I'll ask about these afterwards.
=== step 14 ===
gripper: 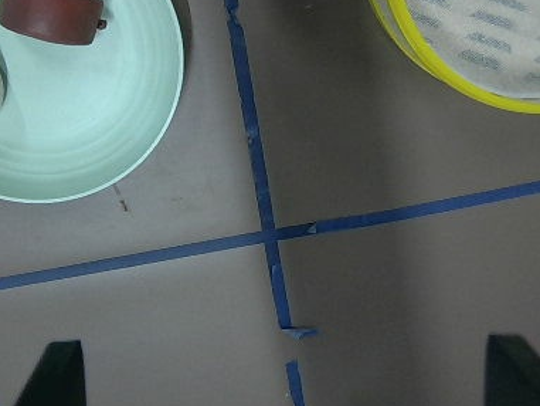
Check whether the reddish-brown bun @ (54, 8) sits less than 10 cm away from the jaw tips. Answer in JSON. {"answer": false}
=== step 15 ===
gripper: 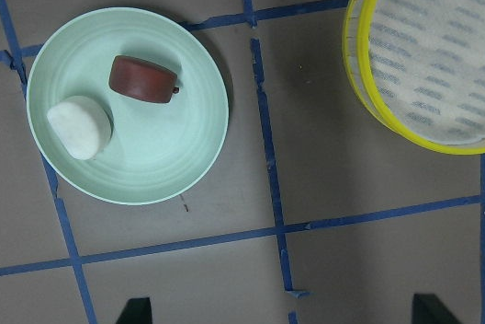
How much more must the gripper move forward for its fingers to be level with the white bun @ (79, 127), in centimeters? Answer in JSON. {"answer_cm": 25.9}
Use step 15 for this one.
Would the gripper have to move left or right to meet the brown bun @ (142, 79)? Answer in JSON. {"answer": "left"}
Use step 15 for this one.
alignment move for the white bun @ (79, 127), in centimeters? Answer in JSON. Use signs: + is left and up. {"left_cm": 17.6, "up_cm": 5.5}
